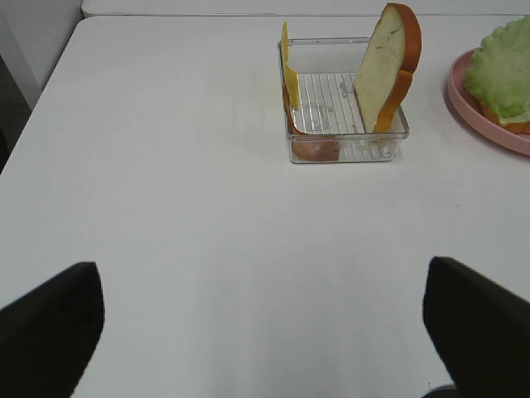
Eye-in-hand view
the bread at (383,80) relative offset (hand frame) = 5.5 inches right; 0.5 inches up; 14.5 inches forward
